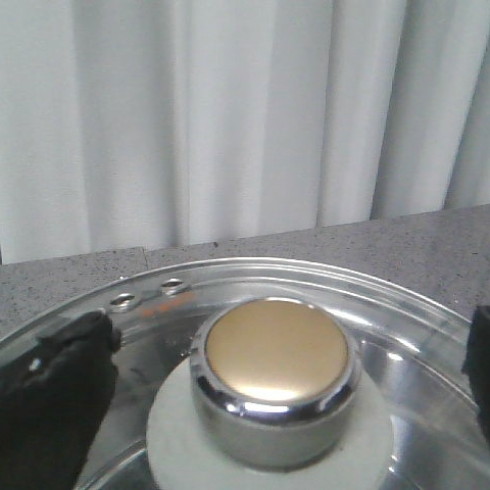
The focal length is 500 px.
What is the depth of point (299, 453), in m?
0.120
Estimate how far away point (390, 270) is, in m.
0.538
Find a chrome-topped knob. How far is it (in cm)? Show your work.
Location: (275, 364)
Edge pixels: (275, 298), (275, 468)
Size in pixels = 468 - 298 = 170 px
Physical size ≈ 4.6 cm
Depth = focal length · physical size / size in pixels = 500 · 4.6 / 170 = 13.5 cm
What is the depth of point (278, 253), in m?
0.542
